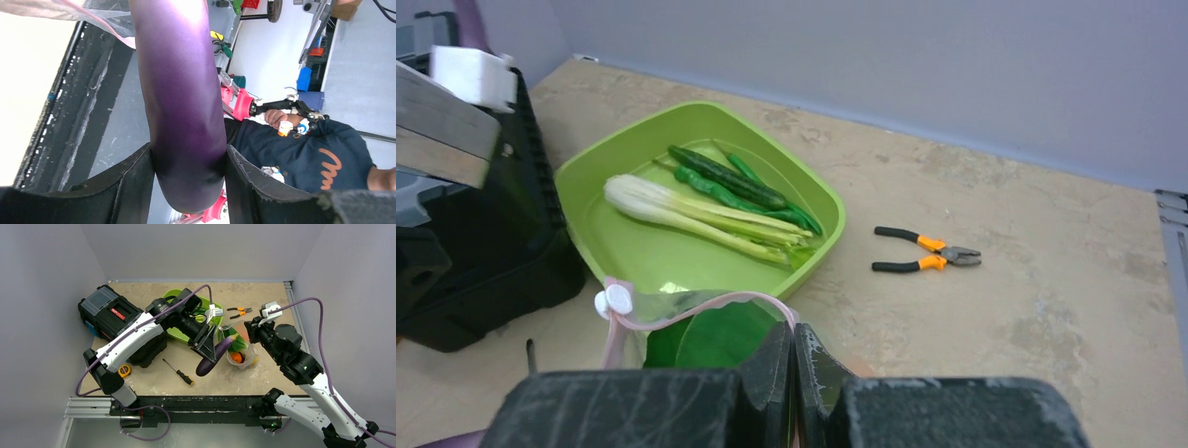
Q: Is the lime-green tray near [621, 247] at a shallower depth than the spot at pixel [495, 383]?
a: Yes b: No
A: b: No
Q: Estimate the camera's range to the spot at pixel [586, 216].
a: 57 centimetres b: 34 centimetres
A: a: 57 centimetres
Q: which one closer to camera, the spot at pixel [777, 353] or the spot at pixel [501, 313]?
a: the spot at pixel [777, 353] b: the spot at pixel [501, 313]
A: a: the spot at pixel [777, 353]
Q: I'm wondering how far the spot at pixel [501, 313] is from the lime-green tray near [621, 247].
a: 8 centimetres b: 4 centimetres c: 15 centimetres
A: c: 15 centimetres
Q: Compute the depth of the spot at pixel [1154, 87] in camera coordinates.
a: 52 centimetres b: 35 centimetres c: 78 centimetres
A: a: 52 centimetres
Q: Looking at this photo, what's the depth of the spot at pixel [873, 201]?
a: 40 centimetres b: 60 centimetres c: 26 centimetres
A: b: 60 centimetres
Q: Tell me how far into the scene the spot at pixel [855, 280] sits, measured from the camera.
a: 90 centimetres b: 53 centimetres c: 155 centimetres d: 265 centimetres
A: b: 53 centimetres
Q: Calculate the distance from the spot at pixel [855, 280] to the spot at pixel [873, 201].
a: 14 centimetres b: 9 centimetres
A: a: 14 centimetres
